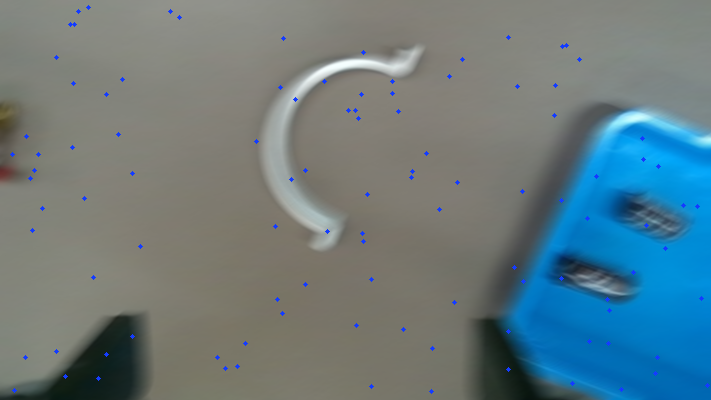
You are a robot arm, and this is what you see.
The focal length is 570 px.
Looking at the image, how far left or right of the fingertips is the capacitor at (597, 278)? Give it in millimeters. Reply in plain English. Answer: 243 mm right, more or less.
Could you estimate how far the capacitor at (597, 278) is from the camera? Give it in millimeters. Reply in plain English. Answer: Roughly 517 mm.
